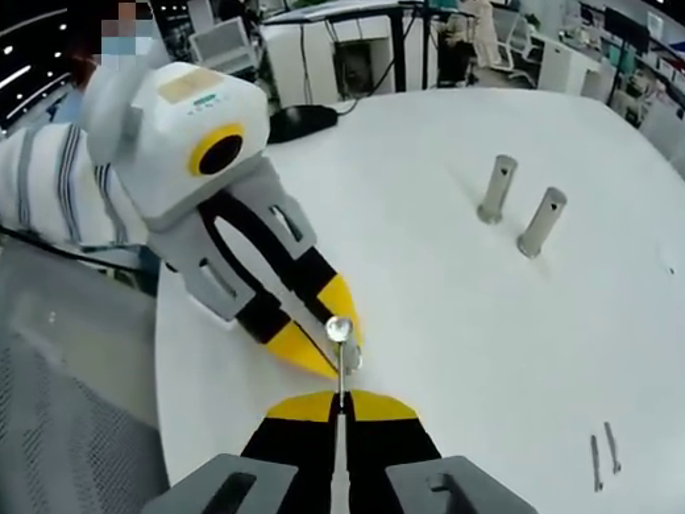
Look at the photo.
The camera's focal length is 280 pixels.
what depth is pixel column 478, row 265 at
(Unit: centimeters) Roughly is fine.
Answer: 21 cm
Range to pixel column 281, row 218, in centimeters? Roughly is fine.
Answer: 16 cm
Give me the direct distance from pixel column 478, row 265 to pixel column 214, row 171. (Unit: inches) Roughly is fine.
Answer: 8 in
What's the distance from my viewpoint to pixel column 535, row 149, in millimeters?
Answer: 308 mm
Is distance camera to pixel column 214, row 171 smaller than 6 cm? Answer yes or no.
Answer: no
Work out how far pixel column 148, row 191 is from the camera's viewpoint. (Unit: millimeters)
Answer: 92 mm
